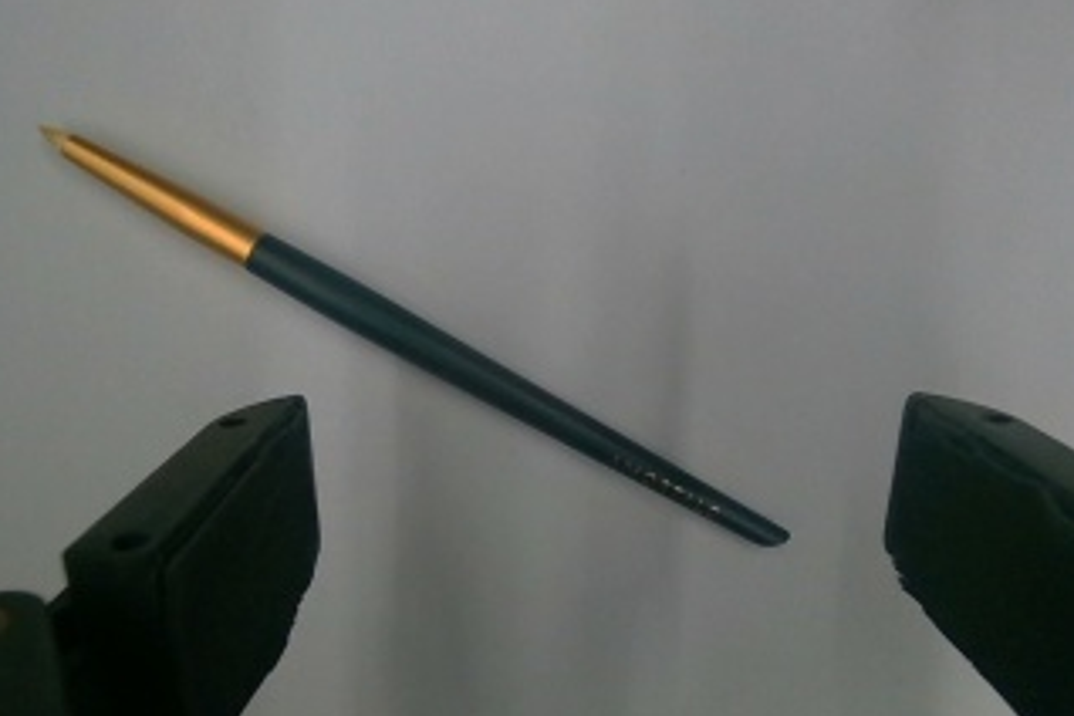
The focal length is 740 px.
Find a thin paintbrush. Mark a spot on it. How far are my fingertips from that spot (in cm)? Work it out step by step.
Where the fingertips would meet: pixel (593, 427), depth ~ 11.2 cm
Thin paintbrush: pixel (464, 363), depth ~ 13.1 cm
Forward = object depth - fingertip depth = 13.1 - 11.2 = 1.9 cm
Right of the fingertips ~ -2.2 cm
Down from the fingertips ~ -1.0 cm
Total distance = sqrt(forward**2 + right**2 + down**2) = sqrt(1.9**2 + (-2.2)**2 + (-1.0)**2) = 3.1 cm
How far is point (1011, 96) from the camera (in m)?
0.140
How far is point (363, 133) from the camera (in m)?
0.130
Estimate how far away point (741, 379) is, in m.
0.140
